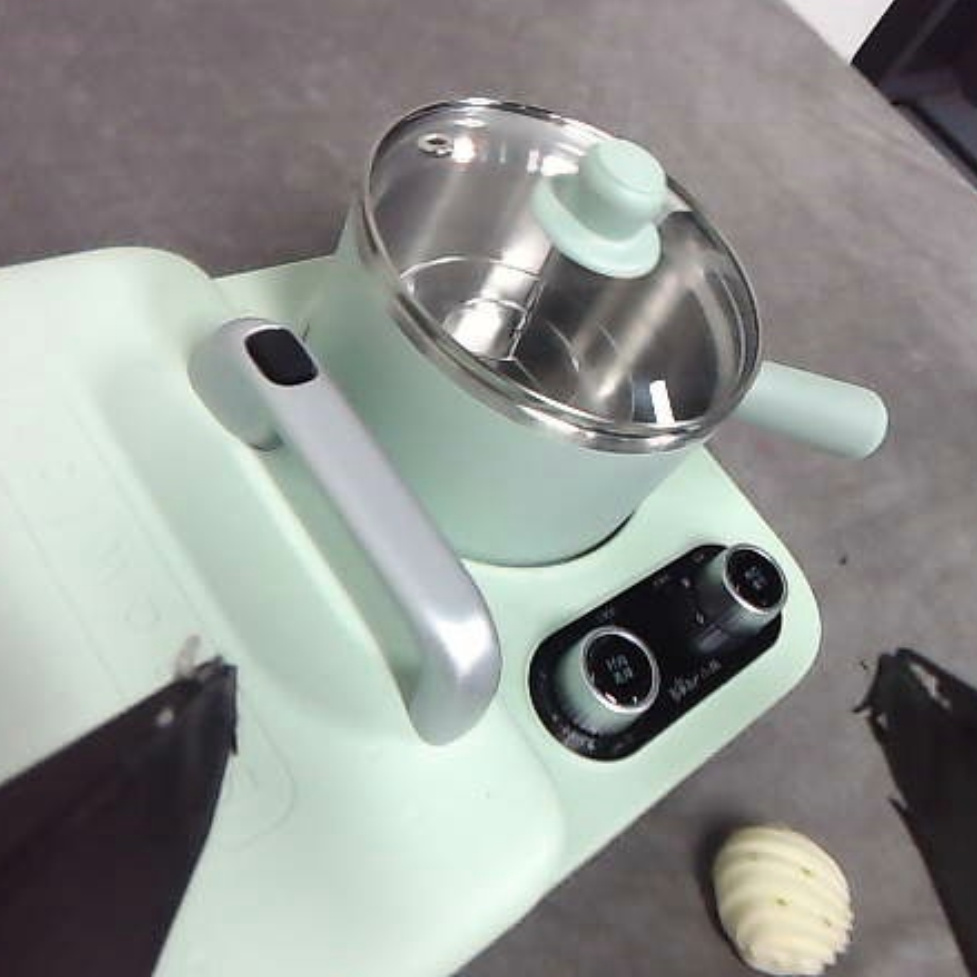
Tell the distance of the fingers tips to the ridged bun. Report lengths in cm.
My estimate: 31.3 cm.
